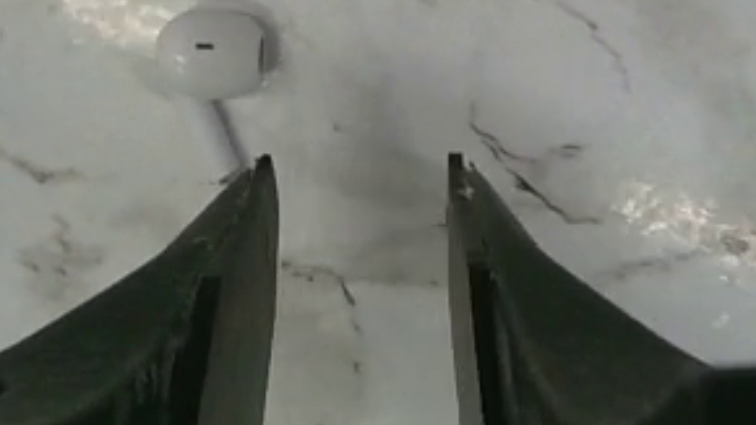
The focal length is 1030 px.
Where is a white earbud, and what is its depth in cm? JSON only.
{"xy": [215, 45], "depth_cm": 17.8}
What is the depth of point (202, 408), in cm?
10.5
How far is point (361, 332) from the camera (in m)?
0.189
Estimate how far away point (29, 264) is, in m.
0.191
